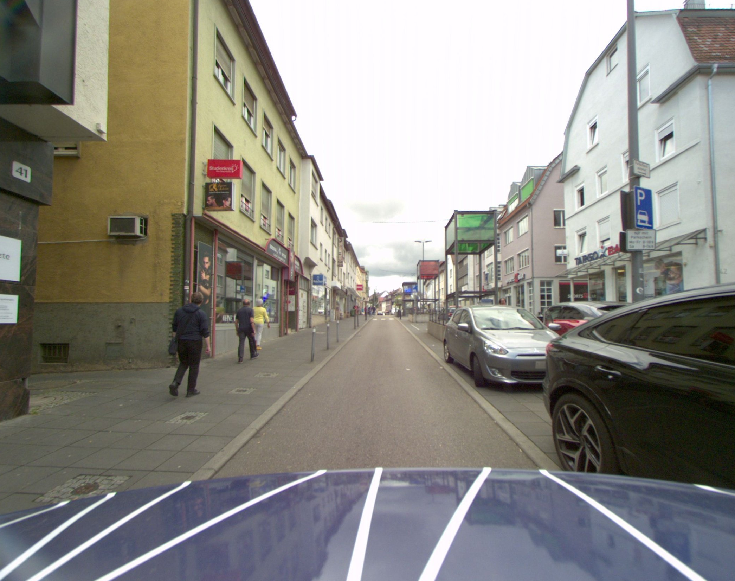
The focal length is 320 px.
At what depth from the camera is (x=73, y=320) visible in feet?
24.6

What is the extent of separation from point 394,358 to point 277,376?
3.74 metres

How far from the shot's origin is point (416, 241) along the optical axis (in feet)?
111

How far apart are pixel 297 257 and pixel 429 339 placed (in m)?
8.20

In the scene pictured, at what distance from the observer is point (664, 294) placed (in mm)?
13845

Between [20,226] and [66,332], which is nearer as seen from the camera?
[20,226]

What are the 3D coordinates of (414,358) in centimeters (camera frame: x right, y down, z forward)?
(147, 210, 963)

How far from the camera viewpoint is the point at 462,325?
7.01 meters

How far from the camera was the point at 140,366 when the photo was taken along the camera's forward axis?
7.28m

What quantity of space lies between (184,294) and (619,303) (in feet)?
65.5

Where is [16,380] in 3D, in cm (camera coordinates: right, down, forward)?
(-445, 115, 421)

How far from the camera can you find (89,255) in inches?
300

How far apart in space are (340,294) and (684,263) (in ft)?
88.4

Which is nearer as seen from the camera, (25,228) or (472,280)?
(25,228)

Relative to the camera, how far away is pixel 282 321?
1449 centimetres

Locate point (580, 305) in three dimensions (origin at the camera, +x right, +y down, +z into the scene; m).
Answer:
(16.79, 1.17, 24.34)

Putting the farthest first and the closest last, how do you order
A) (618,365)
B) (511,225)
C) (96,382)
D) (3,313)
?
1. (511,225)
2. (96,382)
3. (3,313)
4. (618,365)

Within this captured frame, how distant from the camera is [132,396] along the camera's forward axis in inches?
224

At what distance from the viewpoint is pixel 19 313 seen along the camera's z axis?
4.29 metres

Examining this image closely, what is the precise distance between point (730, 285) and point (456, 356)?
41.8ft

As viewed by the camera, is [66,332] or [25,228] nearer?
[25,228]

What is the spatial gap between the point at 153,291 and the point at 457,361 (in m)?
6.97

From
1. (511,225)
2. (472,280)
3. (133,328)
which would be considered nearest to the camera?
(133,328)
